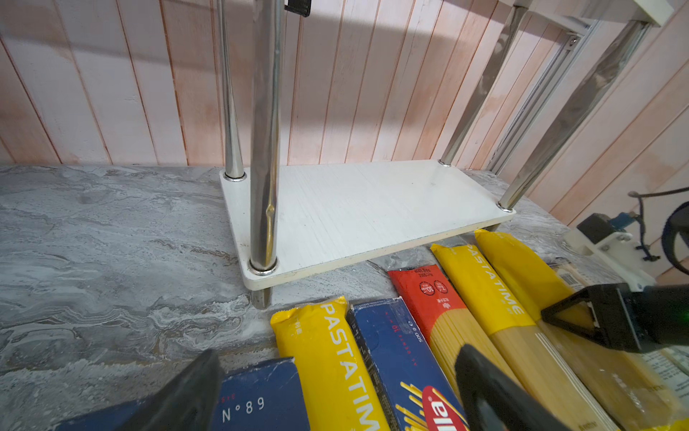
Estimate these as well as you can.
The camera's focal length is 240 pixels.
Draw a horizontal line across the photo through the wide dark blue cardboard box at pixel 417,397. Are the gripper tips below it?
no
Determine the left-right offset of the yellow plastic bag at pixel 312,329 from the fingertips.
0.023 m left
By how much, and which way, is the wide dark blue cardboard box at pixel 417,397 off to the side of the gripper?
0.072 m right
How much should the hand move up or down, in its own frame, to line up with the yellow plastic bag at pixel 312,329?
0.113 m down
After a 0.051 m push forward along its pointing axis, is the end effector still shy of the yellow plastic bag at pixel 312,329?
yes
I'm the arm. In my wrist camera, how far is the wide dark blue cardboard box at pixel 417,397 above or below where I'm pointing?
0.136 m down
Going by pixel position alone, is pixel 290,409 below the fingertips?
yes
